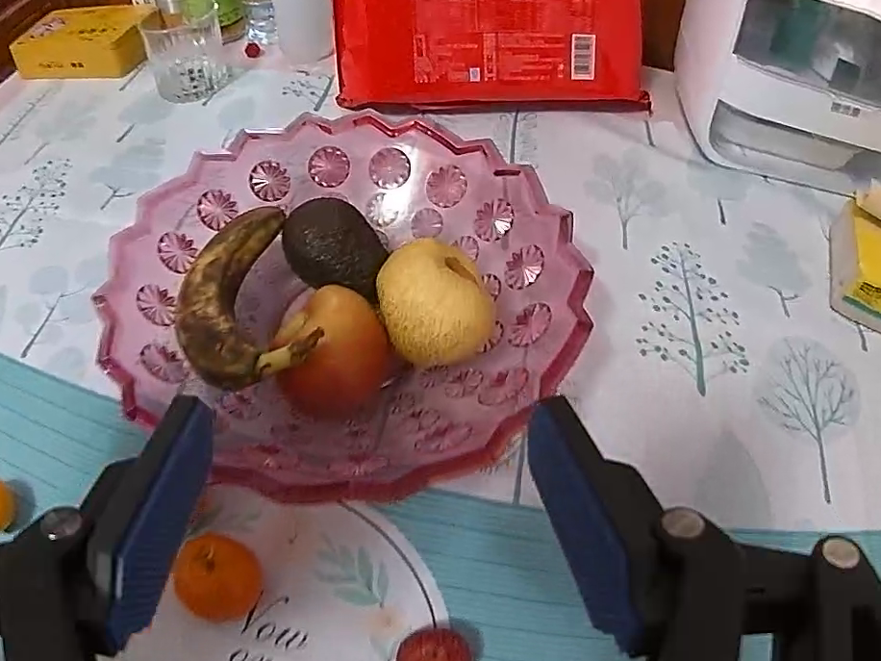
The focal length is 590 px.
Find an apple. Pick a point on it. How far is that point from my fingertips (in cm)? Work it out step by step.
Where the fingertips would meet: at (374, 412), depth ≈ 12.9 cm
Apple: at (348, 363), depth ≈ 28.6 cm
Forward = object depth - fingertip depth = 28.6 - 12.9 = 15.7 cm
Right of the fingertips ≈ -1.1 cm
Down from the fingertips ≈ 1.9 cm
Total distance = √(forward² + right² + down²) = √(15.7² + (-1.1)² + 1.9²) = 15.9 cm
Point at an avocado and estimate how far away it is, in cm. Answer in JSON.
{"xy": [327, 241], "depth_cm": 35.4}
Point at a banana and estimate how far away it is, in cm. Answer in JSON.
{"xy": [225, 359], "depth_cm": 28.5}
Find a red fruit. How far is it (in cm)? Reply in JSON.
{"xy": [434, 658], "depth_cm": 21.4}
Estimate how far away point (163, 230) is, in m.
0.358
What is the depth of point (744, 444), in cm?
29.3
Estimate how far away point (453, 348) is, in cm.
29.5
